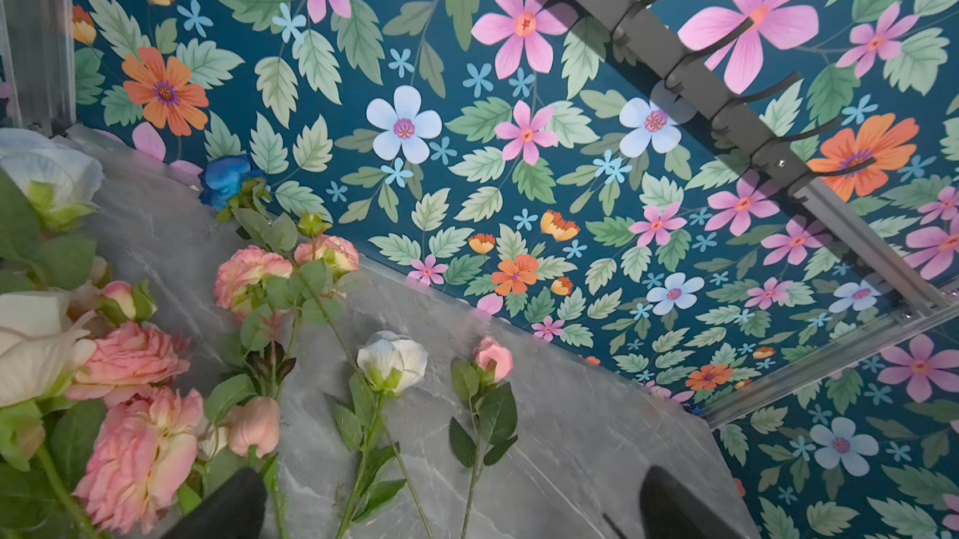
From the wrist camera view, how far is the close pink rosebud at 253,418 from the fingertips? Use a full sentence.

The fingertips are 25.3 centimetres from the close pink rosebud at 253,418.

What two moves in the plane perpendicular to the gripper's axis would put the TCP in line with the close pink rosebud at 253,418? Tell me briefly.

The gripper should go 15.4 centimetres left and 13.6 centimetres down.

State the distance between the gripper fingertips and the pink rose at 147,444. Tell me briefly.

Estimated at 22.5 centimetres.

